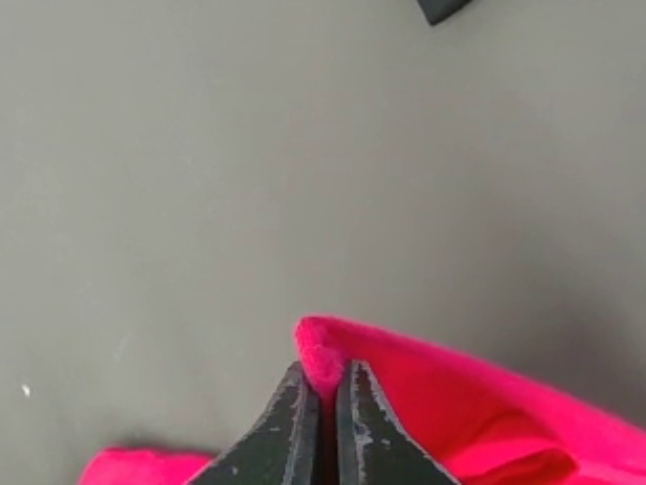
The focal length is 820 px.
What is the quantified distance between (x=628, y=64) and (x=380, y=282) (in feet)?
0.458

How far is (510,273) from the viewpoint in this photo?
1.141ft

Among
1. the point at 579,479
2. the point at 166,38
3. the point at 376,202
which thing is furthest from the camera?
the point at 166,38

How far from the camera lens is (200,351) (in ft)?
1.357

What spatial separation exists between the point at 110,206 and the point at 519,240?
0.215 m

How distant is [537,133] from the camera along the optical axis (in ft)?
1.125

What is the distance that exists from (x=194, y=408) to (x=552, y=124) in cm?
22.1

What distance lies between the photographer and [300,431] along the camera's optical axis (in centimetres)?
10.6

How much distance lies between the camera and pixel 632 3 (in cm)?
32.7

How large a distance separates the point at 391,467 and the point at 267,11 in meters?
0.334

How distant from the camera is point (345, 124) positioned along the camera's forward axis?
380mm

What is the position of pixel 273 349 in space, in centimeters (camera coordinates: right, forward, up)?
(-2.3, 39.6, -5.2)

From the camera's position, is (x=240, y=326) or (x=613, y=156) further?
(x=240, y=326)

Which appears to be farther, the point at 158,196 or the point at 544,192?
the point at 158,196

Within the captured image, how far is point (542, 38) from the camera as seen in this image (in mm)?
342

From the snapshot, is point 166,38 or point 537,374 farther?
point 166,38

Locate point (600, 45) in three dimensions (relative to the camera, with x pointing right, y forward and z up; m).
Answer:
(0.113, 0.332, 0.080)

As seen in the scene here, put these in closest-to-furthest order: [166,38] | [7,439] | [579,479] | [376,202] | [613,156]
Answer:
[579,479]
[613,156]
[376,202]
[166,38]
[7,439]

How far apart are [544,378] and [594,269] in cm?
5.0

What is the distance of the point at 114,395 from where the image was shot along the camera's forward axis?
43.6cm

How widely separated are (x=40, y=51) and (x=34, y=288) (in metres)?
0.130

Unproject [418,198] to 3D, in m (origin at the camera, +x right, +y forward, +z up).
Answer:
(0.043, 0.365, 0.019)

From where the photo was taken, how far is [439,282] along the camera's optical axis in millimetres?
361
